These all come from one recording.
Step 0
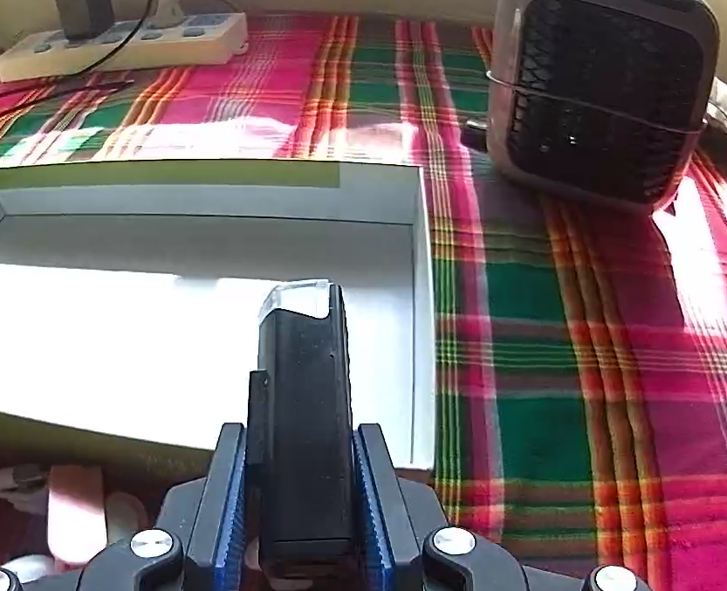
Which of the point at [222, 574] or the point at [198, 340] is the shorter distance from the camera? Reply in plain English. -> the point at [222, 574]
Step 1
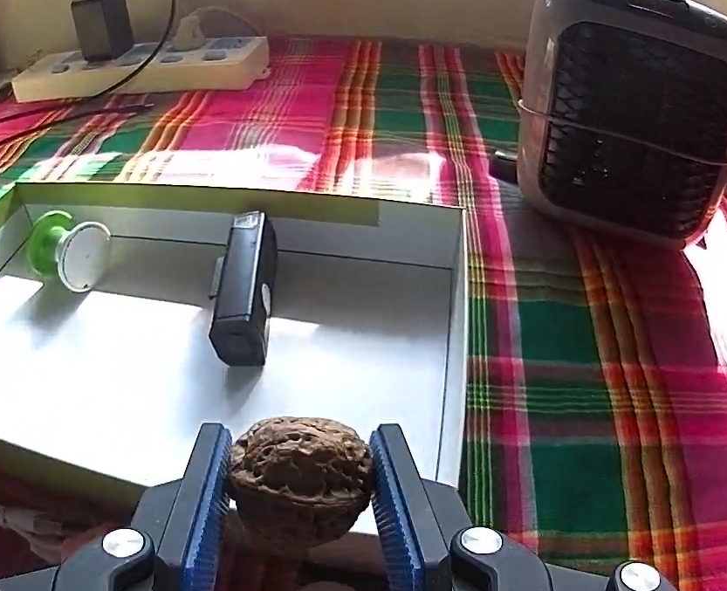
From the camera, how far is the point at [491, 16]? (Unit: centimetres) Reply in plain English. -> Estimated at 46.9 cm.
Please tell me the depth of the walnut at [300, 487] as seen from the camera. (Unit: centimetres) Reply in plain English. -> It's 10.0 cm away.
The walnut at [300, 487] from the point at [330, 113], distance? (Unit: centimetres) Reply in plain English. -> Roughly 31.9 cm in a straight line.
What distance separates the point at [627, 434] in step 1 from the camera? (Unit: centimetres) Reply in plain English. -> About 18.5 cm.
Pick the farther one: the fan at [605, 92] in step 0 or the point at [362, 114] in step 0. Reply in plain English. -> The point at [362, 114] in step 0 is more distant.
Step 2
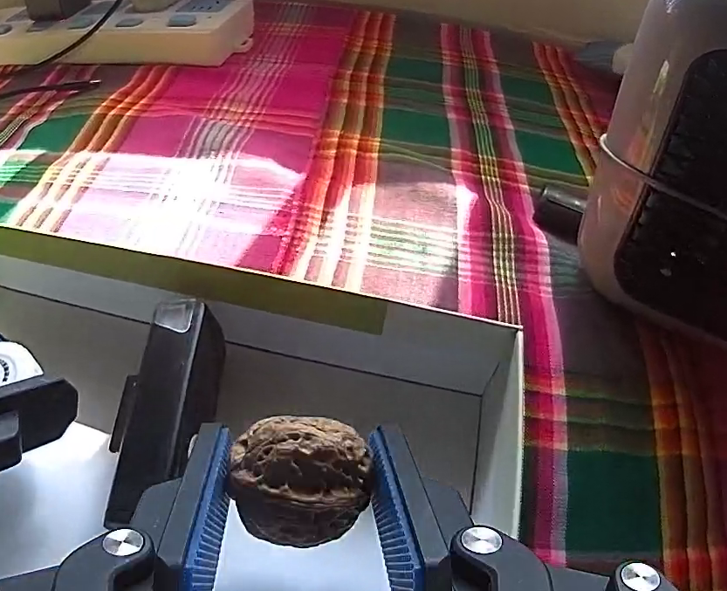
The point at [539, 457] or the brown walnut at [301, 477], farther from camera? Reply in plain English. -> Farther: the point at [539, 457]
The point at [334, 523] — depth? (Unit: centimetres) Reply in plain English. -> Somewhere near 10.2 cm.
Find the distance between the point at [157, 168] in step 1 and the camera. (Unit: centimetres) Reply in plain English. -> Close to 31.2 cm.
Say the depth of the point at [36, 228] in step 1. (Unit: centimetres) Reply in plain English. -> I'd estimate 22.1 cm.
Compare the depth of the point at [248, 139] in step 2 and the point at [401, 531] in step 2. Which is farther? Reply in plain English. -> The point at [248, 139] in step 2, I'd say.
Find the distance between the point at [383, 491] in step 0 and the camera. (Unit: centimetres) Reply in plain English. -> Roughly 9.0 cm.
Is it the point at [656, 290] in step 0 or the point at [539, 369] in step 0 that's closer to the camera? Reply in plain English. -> That's the point at [539, 369] in step 0.
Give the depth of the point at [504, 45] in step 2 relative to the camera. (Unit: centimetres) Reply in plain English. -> Its depth is about 37.5 cm.
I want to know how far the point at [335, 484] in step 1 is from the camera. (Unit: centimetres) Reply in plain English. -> 10.2 cm from the camera.
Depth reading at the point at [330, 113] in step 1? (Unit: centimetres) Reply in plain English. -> It's 37.1 cm away.
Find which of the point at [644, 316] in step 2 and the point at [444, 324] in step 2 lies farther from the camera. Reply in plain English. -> The point at [644, 316] in step 2 is more distant.
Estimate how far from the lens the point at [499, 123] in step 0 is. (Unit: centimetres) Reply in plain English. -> 26.7 cm or so.
